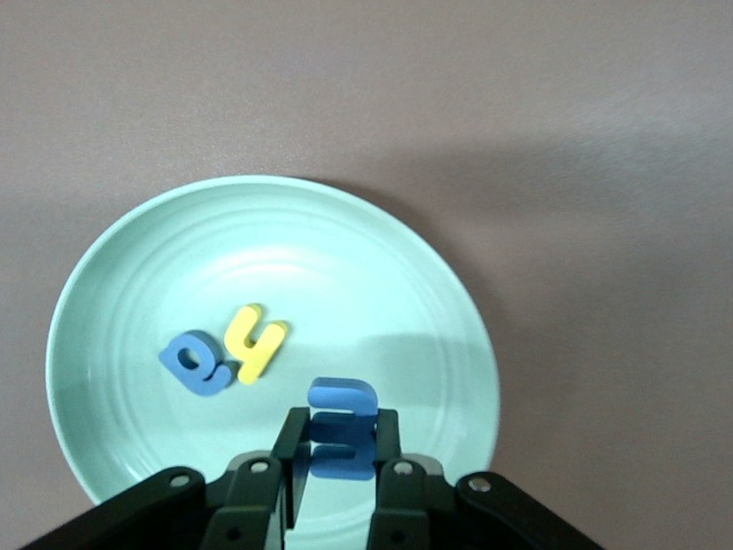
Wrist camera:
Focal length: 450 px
From the look of it, point column 700, row 219 is 19.4 centimeters from the camera.
The estimated depth of point column 87, row 391 from the camera is 20.7 centimeters.
Measured in 3D, the distance from point column 607, row 107 to point column 87, row 391 is 26.6 centimeters.
From where the picture was taken, point column 490, row 52 is about 18.4 centimeters away.
The image puts point column 34, row 377 at a depth of 22.7 centimeters.
In this image, the depth of point column 323, row 486 is roughly 22.0 centimeters.
The distance between the camera and point column 607, row 107 comes out to 18.6 centimeters.
